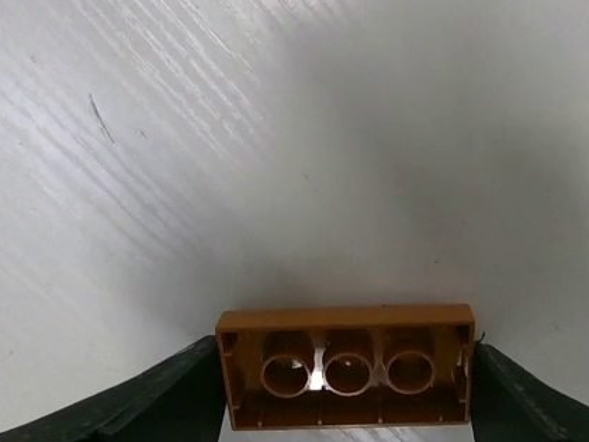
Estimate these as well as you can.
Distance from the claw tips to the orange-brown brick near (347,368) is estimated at 4 mm.
